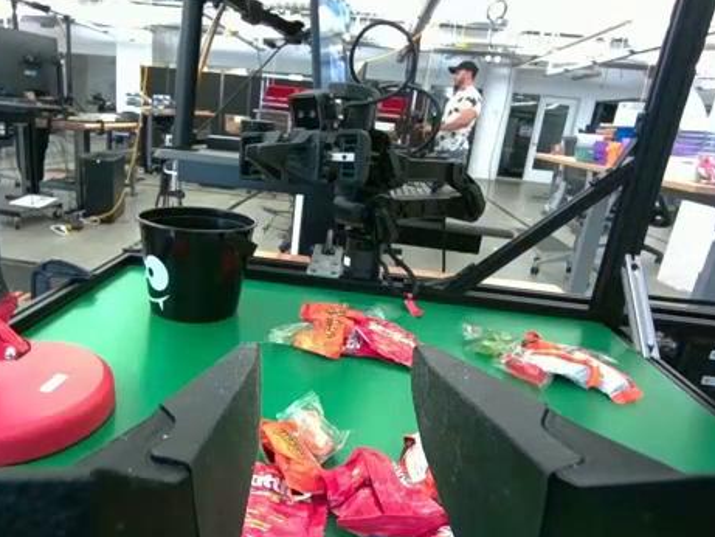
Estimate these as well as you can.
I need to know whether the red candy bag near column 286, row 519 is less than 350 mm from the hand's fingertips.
Yes.
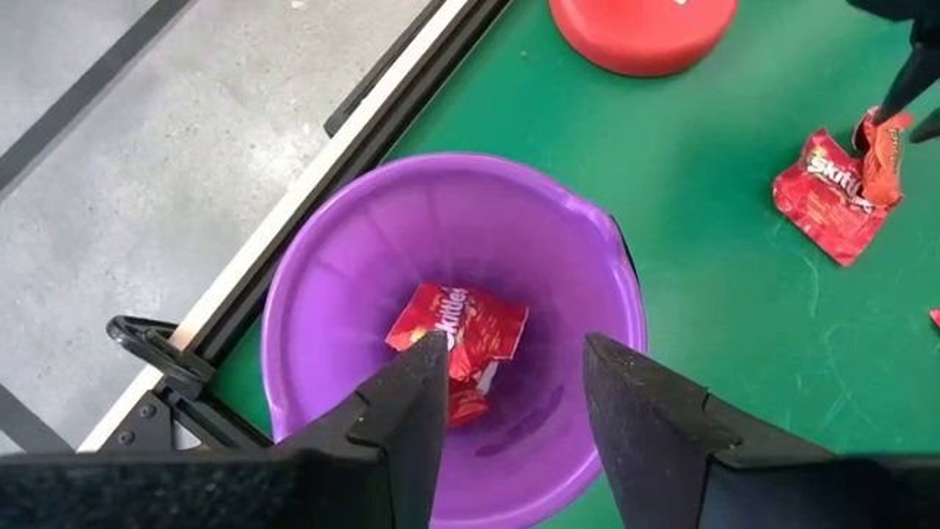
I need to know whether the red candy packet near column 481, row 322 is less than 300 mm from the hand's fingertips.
Yes.
